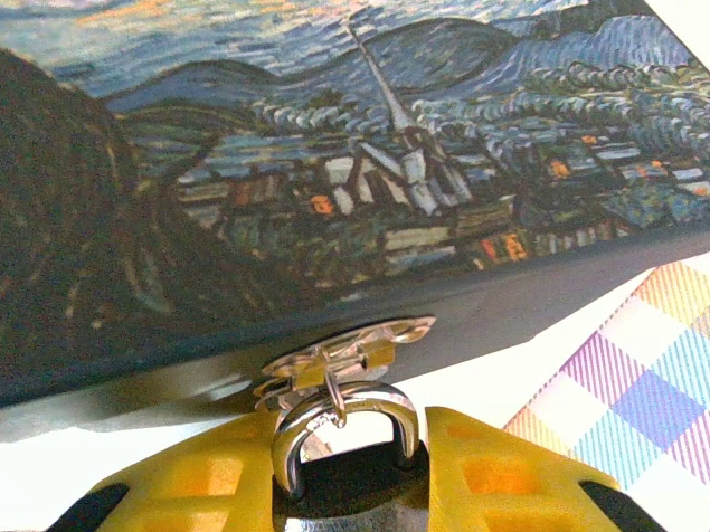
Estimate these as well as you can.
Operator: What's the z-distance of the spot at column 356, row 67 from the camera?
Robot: 8.1 cm
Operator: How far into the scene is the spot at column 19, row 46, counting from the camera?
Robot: 6.8 cm
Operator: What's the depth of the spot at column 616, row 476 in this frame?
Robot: 65.4 cm
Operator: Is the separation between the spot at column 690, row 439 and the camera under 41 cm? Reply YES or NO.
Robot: NO
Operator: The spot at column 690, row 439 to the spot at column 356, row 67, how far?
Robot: 78.5 cm
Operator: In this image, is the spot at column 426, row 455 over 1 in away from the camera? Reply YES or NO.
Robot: YES
